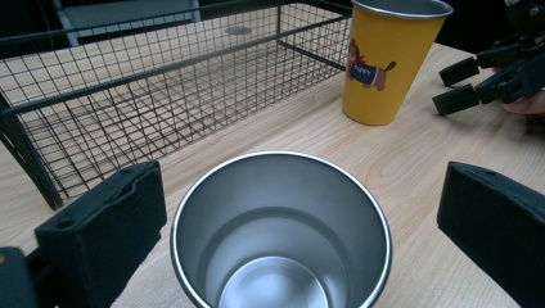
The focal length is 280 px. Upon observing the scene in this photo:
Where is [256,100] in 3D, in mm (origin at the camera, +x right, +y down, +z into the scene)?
(-19, -62, 321)

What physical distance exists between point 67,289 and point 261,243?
119mm

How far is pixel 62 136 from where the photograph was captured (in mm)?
259

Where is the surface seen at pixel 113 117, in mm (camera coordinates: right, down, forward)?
(-165, -38, 288)

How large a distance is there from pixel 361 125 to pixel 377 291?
0.764ft

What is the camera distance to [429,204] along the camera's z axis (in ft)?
0.72

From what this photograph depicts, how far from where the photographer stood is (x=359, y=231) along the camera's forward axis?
0.12m

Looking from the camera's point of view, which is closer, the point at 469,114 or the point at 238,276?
the point at 238,276

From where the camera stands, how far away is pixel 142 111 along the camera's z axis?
30.0 centimetres

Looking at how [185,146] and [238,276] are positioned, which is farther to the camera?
[185,146]

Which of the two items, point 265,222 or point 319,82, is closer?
point 265,222

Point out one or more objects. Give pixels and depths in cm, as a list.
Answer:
- steel cup [279, 231]: 16.3 cm

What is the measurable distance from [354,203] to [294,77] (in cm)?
27.9

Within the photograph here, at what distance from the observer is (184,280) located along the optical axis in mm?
86

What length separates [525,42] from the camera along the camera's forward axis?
0.950ft

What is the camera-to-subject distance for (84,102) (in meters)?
0.31

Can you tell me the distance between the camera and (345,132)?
286 millimetres

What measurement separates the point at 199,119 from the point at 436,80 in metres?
0.33
